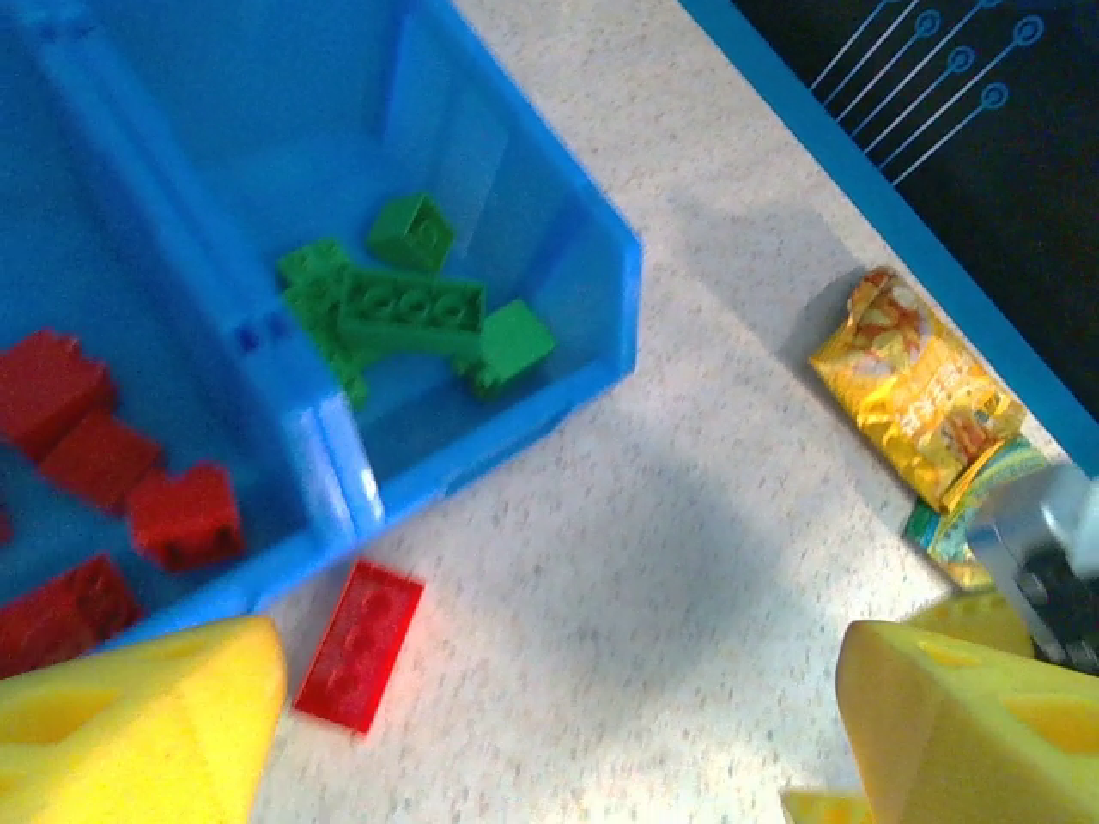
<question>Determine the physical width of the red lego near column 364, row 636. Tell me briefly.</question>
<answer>Probably around 1.2 in.</answer>
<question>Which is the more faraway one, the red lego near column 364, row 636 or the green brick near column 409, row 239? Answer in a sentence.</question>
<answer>I think the green brick.</answer>
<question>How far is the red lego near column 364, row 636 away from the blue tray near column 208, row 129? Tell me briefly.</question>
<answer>Estimated: 10.1 in.</answer>
